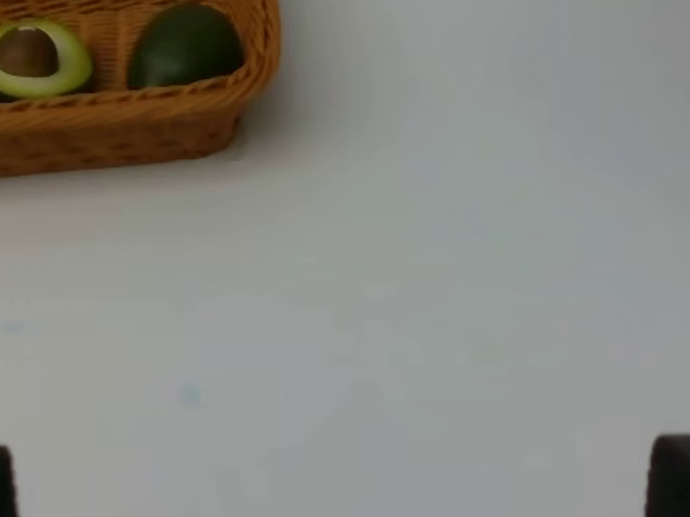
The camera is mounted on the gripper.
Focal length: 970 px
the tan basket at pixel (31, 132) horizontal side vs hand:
Left
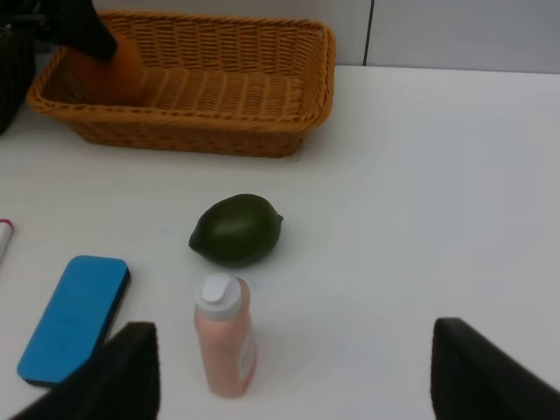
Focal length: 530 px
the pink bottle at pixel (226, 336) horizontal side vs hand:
Left
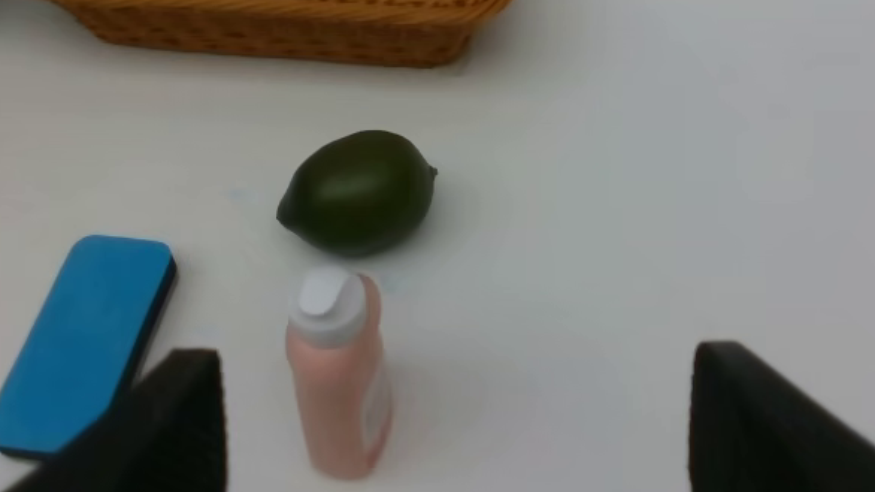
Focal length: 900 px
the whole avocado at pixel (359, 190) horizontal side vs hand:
Left
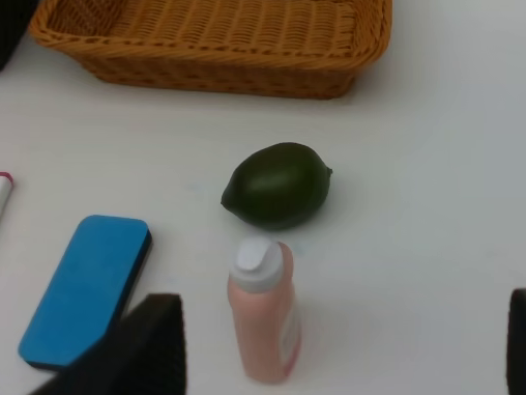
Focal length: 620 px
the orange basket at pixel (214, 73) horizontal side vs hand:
Left
